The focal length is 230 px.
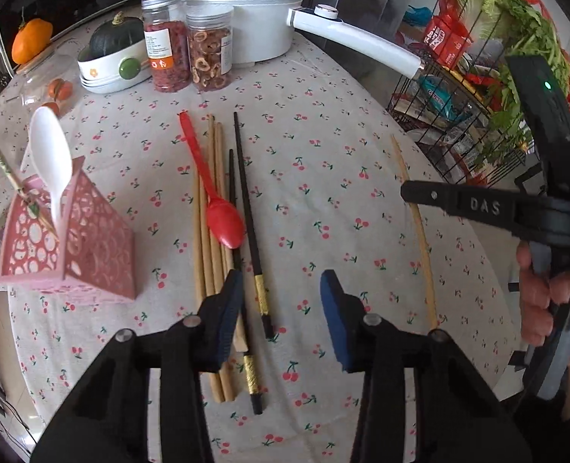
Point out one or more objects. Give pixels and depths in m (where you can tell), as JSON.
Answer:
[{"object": "pot", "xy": [252, 19], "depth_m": 0.215}, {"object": "wire rack", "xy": [477, 104]}, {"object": "red spoon", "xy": [223, 221], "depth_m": 0.183}, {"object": "utensil holder", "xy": [68, 240]}]

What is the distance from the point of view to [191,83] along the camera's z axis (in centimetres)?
27.1

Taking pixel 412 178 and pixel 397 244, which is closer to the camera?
pixel 397 244

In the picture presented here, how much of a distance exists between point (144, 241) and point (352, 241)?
0.626ft

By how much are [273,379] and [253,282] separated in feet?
0.267

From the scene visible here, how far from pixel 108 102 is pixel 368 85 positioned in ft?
3.302

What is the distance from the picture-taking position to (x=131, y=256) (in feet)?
0.554

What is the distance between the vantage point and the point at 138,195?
19.6 cm

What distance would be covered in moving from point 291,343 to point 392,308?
0.096 metres

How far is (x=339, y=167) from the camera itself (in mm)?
247

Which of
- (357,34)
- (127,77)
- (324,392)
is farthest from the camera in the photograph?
(357,34)

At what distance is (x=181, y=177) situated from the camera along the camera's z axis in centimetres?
21.2

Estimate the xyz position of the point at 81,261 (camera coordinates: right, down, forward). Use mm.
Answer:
(-112, 19, 92)

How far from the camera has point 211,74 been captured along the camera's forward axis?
0.808ft

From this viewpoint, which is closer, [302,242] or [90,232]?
[90,232]

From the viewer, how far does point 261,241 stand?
200 mm

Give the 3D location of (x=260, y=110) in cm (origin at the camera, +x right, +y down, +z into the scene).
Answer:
(-3.1, -15.2, 26.5)

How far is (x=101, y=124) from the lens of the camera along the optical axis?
0.716 feet
